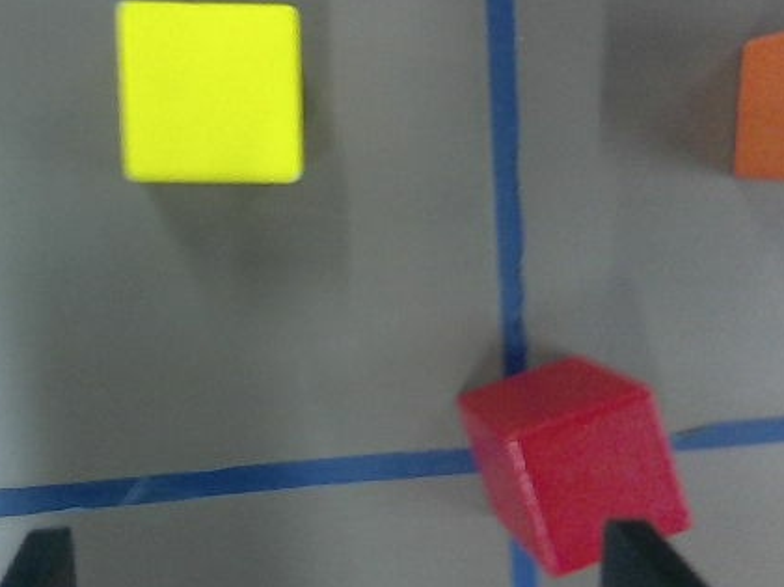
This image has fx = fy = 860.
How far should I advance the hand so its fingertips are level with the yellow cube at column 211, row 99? 0.095 m in the pointing direction.
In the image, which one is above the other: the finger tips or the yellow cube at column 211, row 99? In the image, the yellow cube at column 211, row 99 is above the finger tips.
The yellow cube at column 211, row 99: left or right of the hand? For the yellow cube at column 211, row 99, it's left.
